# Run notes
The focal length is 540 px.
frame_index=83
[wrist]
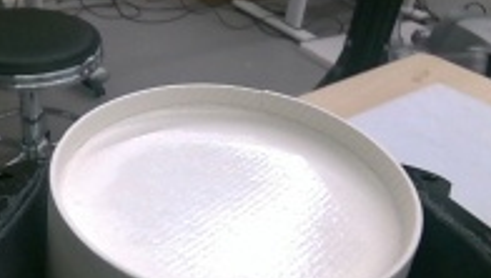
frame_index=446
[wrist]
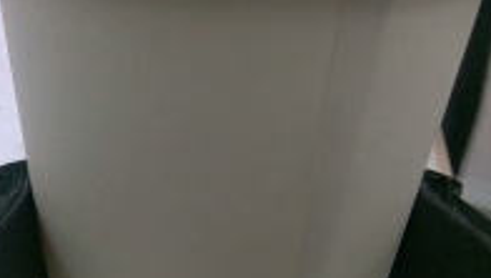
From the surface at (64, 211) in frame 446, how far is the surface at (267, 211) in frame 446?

0.1 feet

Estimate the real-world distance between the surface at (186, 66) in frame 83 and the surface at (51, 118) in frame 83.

2.0 feet

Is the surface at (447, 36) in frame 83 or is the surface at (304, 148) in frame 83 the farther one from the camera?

the surface at (447, 36) in frame 83

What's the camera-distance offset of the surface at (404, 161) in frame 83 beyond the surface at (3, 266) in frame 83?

1.4 feet

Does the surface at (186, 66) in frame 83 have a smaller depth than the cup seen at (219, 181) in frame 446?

no

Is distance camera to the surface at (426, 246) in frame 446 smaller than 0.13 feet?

no

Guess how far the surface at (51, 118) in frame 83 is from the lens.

5.1 feet

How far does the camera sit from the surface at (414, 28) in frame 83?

8.0 feet

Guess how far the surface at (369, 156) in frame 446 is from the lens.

0.2 feet

